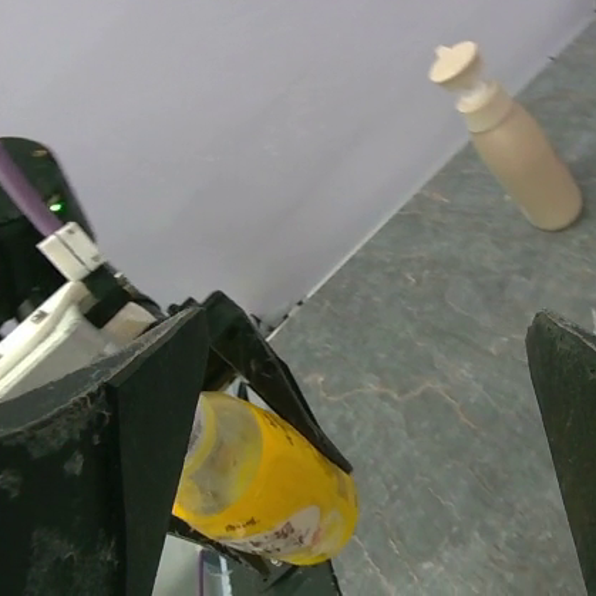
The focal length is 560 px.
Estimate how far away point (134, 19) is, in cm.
63.7
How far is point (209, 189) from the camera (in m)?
0.757
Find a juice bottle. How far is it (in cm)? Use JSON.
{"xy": [270, 490], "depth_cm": 22.8}
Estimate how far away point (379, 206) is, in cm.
85.7
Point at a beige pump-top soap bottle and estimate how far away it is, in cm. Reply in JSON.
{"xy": [512, 148], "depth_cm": 50.9}
